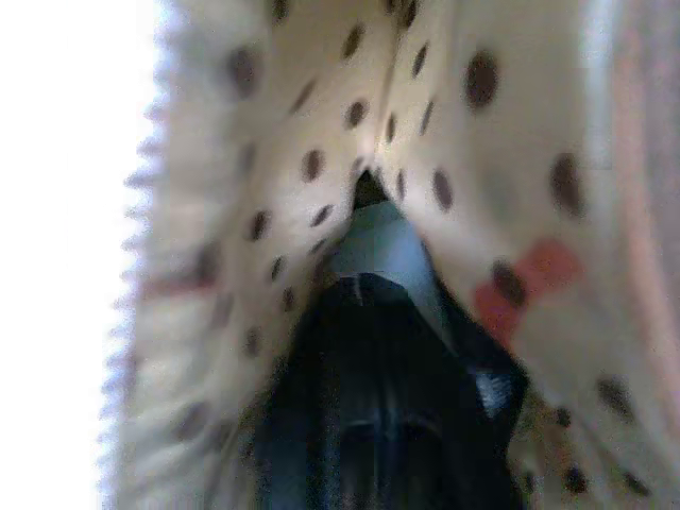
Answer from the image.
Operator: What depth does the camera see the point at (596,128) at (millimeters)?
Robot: 35 millimeters
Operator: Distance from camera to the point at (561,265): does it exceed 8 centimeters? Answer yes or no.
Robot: no
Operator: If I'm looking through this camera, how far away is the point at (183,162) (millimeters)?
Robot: 41 millimeters
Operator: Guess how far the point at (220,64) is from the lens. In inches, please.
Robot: 1.6 inches
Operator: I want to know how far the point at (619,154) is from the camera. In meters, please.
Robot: 0.035 meters
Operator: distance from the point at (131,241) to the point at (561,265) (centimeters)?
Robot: 4.2 centimeters
